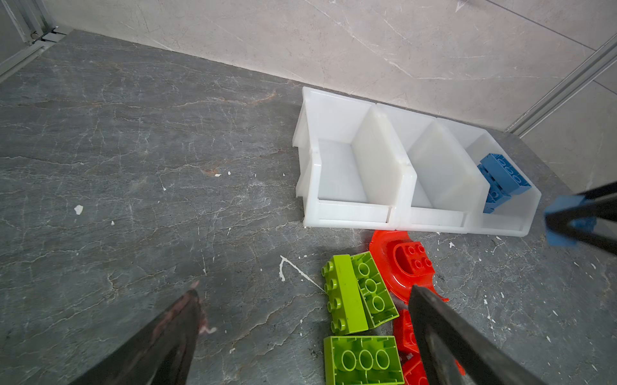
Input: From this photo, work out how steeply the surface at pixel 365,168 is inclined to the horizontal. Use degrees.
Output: 90 deg
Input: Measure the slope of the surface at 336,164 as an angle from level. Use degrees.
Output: 1 deg
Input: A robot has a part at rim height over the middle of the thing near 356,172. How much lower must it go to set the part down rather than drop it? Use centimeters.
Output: 7.9 cm
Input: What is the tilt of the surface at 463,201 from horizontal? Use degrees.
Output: 89 deg
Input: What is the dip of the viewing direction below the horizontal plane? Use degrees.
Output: 50 deg
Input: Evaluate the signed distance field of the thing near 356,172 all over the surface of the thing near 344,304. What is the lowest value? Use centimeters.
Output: 4.0 cm
